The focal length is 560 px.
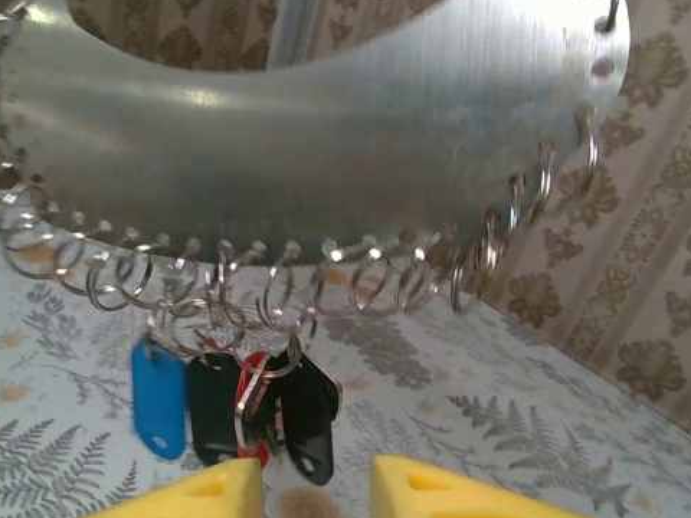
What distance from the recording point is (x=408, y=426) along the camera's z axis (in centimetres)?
45.0

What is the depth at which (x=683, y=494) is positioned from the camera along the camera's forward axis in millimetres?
476

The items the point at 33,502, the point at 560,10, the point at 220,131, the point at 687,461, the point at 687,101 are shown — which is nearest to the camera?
the point at 560,10

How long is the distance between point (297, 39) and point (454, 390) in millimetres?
608

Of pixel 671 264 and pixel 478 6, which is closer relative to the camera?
pixel 478 6

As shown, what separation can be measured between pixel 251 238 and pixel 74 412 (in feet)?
0.96

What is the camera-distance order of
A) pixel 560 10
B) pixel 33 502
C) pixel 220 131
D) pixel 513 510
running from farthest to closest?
pixel 33 502, pixel 220 131, pixel 560 10, pixel 513 510

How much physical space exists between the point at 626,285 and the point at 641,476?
8.38 inches

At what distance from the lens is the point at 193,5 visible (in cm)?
75.3

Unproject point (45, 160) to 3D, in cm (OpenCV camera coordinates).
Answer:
(-8.7, -2.9, 15.7)

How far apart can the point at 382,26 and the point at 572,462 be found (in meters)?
0.60

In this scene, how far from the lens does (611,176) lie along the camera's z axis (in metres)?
0.61

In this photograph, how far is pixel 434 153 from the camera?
0.13 metres

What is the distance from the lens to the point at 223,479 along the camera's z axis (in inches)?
3.12

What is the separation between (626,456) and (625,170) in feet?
0.95

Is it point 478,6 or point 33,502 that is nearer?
point 478,6

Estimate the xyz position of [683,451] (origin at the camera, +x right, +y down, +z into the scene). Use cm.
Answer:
(31.1, 17.8, 53.1)

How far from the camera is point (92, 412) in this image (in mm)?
370

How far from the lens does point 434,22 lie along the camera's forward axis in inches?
5.05

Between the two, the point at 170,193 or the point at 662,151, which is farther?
the point at 662,151

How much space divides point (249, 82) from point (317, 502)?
29.8 cm

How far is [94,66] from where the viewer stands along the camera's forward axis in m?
0.15

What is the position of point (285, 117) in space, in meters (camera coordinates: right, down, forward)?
(-0.015, -0.035, 0.139)
